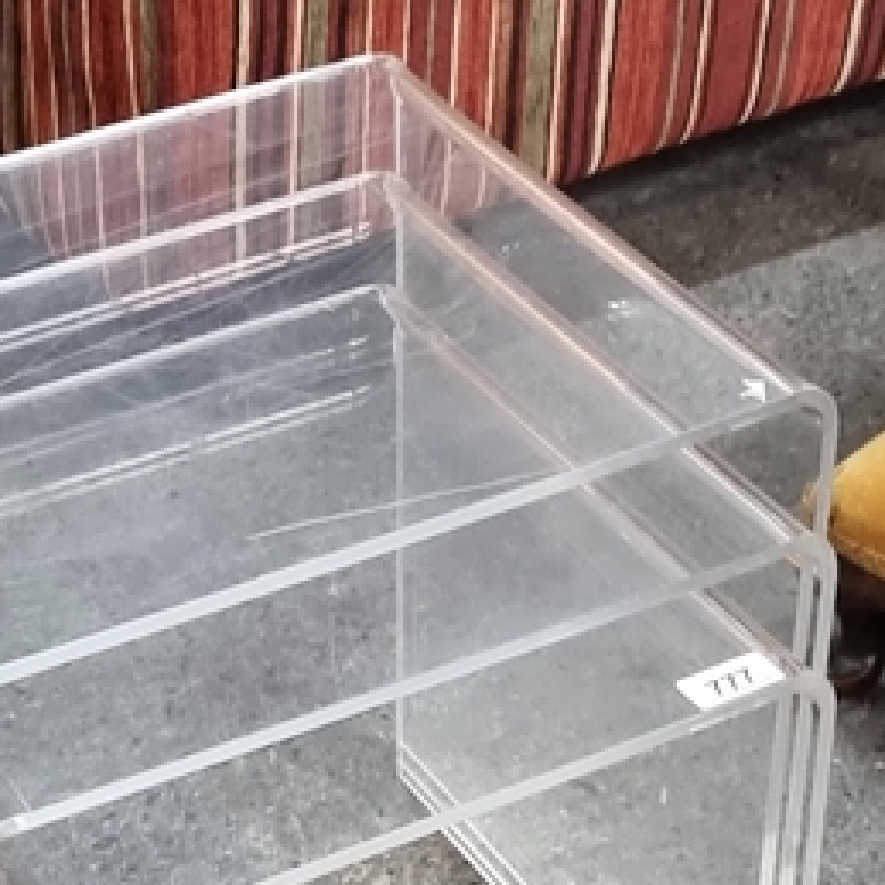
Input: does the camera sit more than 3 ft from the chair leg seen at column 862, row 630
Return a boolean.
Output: True
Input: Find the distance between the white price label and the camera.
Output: 5.4 ft
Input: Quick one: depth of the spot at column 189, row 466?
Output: 5.5 ft
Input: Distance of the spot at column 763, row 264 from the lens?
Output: 7.8 ft
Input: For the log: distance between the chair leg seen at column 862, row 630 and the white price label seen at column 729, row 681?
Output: 1.2 ft
